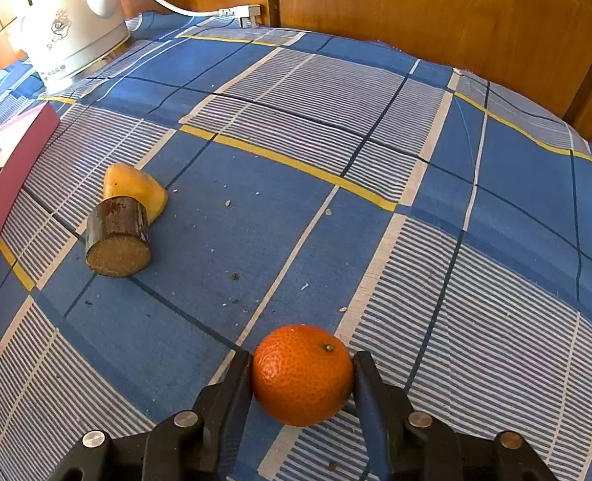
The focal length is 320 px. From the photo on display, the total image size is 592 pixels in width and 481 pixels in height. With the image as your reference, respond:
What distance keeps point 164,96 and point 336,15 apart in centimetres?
22.8

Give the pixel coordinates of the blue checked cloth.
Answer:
[488,236]

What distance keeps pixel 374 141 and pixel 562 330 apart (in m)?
0.171

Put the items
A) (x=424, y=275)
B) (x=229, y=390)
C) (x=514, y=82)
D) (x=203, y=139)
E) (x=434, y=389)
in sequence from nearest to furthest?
(x=229, y=390) < (x=434, y=389) < (x=424, y=275) < (x=203, y=139) < (x=514, y=82)

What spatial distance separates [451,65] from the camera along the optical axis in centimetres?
28.9

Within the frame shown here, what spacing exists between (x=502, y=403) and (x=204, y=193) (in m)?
0.199

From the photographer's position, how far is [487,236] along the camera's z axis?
16.1 centimetres

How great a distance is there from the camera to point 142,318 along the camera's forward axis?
14.1cm

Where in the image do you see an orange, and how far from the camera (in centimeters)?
(302,374), 9.6 centimeters

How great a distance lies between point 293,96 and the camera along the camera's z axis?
0.767 feet

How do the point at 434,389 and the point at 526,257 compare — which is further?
the point at 526,257

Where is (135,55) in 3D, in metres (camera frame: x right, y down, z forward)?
(-0.210, -0.252, 0.325)

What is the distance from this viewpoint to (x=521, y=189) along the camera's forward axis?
0.593 feet

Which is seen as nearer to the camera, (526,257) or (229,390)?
(229,390)

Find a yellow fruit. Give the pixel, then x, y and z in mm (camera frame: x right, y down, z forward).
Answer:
[140,190], at (-87, -30, 160)

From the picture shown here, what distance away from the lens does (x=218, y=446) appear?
64 mm

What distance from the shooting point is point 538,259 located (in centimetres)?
15.2

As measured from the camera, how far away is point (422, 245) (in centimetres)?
15.8

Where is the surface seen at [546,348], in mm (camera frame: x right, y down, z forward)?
(138, 55, 124)

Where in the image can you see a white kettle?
(73, 28)

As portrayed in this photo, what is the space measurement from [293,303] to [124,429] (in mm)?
103
